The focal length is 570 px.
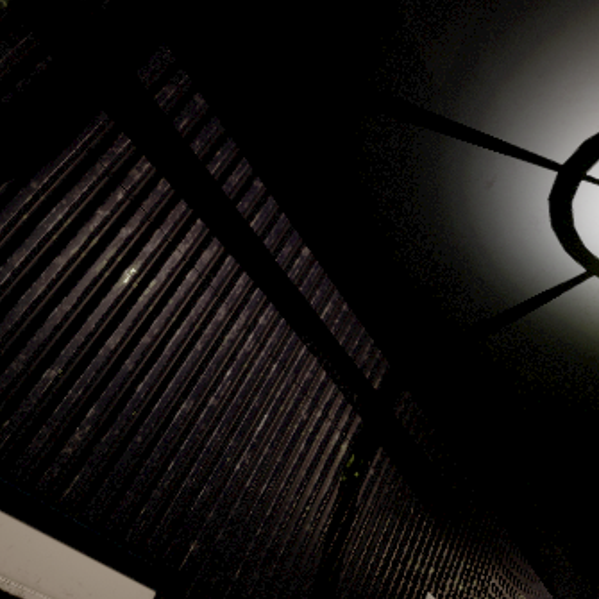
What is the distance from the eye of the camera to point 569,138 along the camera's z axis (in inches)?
105

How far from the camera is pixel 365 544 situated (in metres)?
4.99

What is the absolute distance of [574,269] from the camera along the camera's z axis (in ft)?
10.7

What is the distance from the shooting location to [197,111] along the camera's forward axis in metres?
3.52

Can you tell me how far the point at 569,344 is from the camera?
3804 mm

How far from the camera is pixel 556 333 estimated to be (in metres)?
3.78

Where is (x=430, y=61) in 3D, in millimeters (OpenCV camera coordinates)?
(581, -1062, 2684)

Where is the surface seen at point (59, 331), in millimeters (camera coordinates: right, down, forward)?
(-1237, 177, 2886)

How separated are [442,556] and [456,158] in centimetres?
472

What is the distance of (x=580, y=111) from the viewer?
2.55m

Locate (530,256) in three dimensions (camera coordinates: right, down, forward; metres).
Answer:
(1.31, -0.23, 3.35)

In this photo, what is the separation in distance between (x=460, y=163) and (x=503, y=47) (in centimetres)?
67

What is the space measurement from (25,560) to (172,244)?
6.21 feet

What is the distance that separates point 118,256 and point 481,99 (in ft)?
6.55

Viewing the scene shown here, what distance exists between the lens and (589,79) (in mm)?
2427

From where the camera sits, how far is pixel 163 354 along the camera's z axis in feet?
11.0
